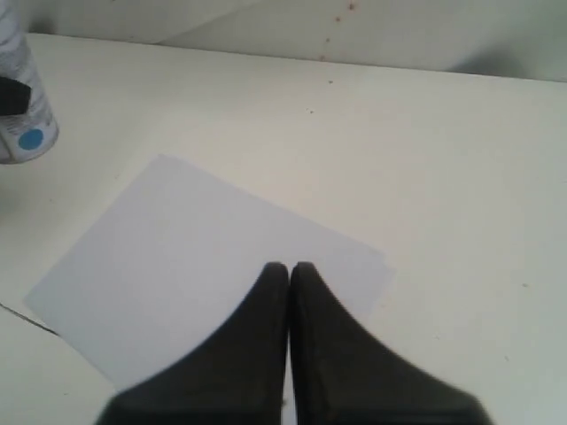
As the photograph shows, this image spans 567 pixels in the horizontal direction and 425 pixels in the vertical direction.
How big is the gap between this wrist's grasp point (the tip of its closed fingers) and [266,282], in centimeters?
2.3

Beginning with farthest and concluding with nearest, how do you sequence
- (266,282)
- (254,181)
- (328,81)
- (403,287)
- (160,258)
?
(328,81) → (254,181) → (160,258) → (403,287) → (266,282)

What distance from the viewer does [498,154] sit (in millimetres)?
422

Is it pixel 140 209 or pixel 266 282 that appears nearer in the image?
pixel 266 282

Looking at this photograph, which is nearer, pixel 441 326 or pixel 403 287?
pixel 441 326

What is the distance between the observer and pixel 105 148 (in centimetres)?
54.7

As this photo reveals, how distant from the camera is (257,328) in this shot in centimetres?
8.1

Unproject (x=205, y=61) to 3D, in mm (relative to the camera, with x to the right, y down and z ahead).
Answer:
(-106, -183, 604)

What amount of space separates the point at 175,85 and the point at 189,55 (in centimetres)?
6.1

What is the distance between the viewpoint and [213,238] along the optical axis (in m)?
0.44

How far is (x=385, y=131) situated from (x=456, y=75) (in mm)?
109

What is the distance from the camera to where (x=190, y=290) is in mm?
409

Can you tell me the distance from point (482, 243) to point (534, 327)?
2.98 inches

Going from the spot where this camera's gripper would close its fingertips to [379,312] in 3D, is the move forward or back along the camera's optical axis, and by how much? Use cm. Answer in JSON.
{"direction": "forward", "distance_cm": 24.1}

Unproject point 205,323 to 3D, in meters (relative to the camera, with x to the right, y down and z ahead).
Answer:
(-0.069, 0.114, 0.387)

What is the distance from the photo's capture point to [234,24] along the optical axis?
54.8 cm

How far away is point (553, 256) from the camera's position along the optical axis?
0.36 meters

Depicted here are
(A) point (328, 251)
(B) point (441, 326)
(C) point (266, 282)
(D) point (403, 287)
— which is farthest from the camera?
(A) point (328, 251)

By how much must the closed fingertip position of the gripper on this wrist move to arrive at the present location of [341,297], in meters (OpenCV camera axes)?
(0.049, 0.054, 0.255)

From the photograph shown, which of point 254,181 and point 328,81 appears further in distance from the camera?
point 328,81

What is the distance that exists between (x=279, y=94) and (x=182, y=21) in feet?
0.56

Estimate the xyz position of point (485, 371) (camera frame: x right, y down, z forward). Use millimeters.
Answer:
(148, 129, 321)

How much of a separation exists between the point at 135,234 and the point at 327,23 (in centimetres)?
31.3

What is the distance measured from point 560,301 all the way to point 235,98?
1.310ft

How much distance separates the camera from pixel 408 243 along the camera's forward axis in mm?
390

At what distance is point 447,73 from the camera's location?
0.49 m

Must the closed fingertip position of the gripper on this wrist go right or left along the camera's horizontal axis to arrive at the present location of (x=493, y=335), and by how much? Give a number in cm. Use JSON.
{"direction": "right", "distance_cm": 15.8}
